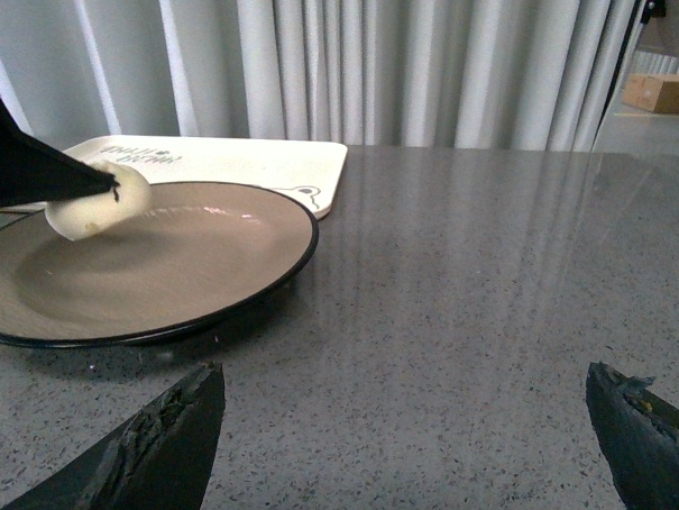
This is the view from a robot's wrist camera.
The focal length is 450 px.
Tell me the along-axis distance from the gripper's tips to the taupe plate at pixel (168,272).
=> 0.21 m
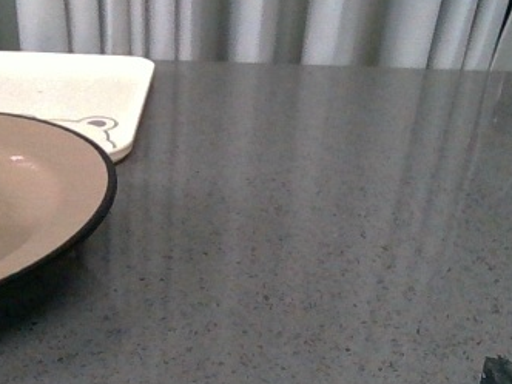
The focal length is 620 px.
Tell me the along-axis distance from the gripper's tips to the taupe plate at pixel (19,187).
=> 0.24 m
